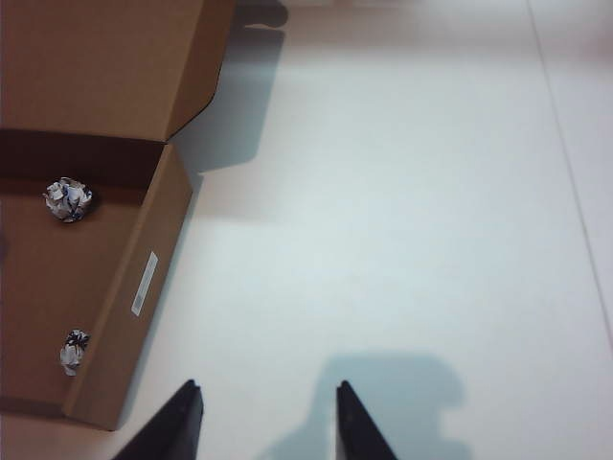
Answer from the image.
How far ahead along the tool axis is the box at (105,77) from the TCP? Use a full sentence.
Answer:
Moving straight along its axis, the tool tip reaches the level of the box at (105,77) after 28.9 centimeters.
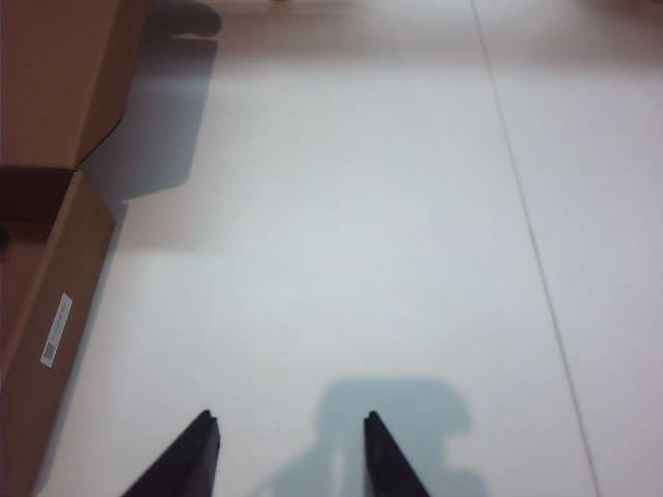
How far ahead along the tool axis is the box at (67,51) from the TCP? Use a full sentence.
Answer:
Moving straight along its axis, the tool tip reaches the level of the box at (67,51) after 30.1 centimeters.
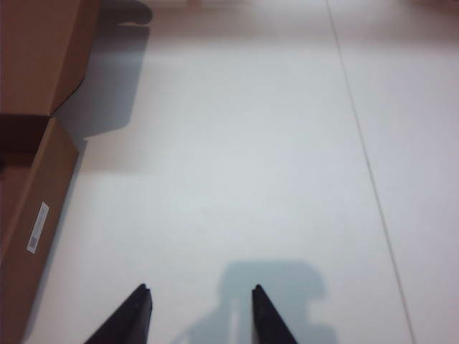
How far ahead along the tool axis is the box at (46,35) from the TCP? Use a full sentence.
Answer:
Moving straight along its axis, the tool tip reaches the level of the box at (46,35) after 29.9 centimeters.
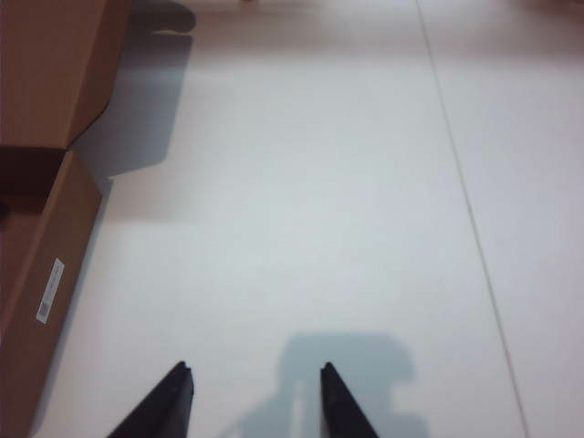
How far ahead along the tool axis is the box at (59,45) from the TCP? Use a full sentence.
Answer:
Moving straight along its axis, the tool tip reaches the level of the box at (59,45) after 30.1 centimeters.
